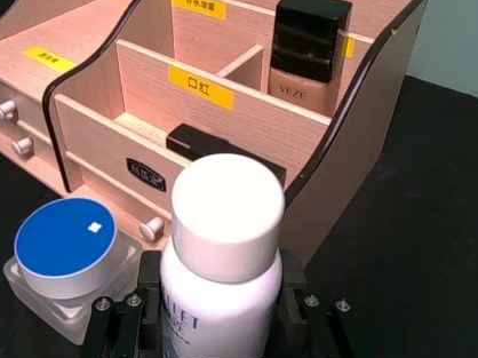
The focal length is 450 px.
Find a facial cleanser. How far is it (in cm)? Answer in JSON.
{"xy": [223, 255], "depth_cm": 12.3}
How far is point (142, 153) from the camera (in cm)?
24.9
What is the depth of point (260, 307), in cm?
13.6
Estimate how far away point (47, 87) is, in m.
0.28
